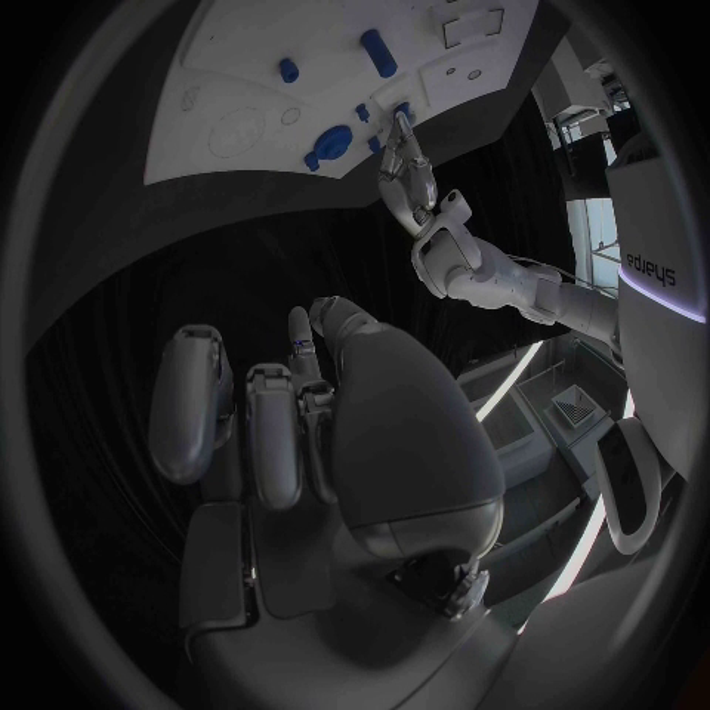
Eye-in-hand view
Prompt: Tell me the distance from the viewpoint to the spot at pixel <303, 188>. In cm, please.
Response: 33.1

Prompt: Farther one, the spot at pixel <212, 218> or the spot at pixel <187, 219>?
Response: spot at pixel <212, 218>

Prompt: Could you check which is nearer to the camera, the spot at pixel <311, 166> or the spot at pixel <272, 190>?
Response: spot at pixel <311, 166>

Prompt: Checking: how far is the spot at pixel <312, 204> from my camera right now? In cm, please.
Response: 42.8

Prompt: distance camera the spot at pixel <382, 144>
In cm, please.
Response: 27.7

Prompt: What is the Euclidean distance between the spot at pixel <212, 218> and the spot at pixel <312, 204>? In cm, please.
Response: 26.0

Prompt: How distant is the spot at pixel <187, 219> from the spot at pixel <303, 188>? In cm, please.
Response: 22.1

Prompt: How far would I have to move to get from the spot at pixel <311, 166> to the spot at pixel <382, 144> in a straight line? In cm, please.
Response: 14.5

